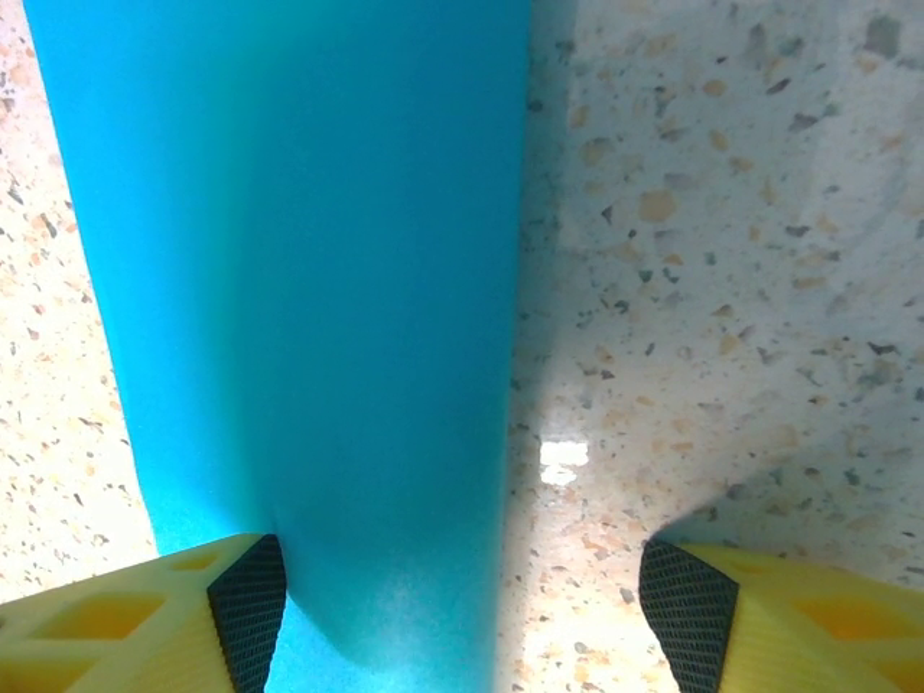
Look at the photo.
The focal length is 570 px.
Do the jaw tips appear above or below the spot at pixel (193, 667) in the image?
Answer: In the image, the jaw tips are above the spot at pixel (193, 667).
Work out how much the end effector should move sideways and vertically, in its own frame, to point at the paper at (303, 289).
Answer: The alignment correction needed for the paper at (303, 289) in the end effector's frame is 2.6 cm to the left and 4.2 cm up.
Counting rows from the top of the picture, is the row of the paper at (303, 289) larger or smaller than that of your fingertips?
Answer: The row number is smaller for the paper at (303, 289).
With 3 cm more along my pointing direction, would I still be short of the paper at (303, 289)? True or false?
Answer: false
